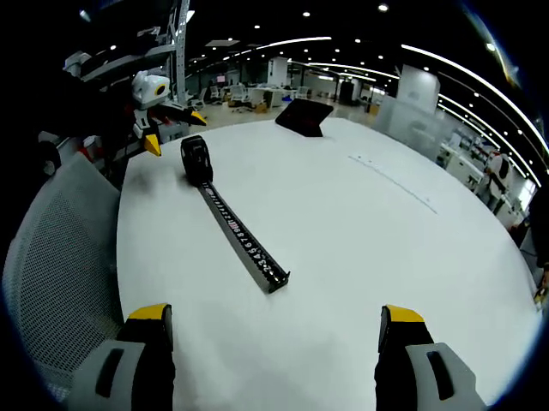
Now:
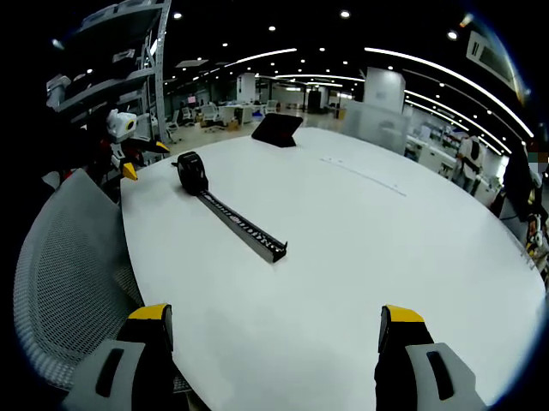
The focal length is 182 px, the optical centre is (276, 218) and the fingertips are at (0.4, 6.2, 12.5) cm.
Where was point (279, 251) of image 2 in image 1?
[278, 280]
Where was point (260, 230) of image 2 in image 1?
[260, 247]
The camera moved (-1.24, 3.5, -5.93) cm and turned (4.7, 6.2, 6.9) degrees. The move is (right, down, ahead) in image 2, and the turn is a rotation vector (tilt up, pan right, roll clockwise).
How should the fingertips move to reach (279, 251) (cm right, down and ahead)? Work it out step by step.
In image 1: (278, 280)
Lens distortion: small
Without the rotation = (278, 280) rotated by (-4.7, -6.2, -6.9) degrees = (267, 298)
Parallax in y = 298 - 251 = 47 px
Pixels from centre = 298 - 218 = 80 px
Depth = (focal length * move down - pixels from centre * move ahead) / parallax = (182 * 3.5 - 80 * (-5.93)) / 47 = (637 - (-474.4)) / 47 = 1111.4 / 47 = 23.6 cm
Right of the camera = (x - centre x) * depth / focal length = (279 - 276) * 23.6 / 182 = 0.4 cm
Down from the camera = (y - centre y) * depth / focal length = (251 - 218) * 23.6 / 182 = 4.3 cm
From the fingertips = (right, down, depth) - fingertips = (0.4, 4.3, 23.6) - (0.4, 6.2, 12.5) = (0.0, -1.9, 11.1) cm
Between the fingers? no
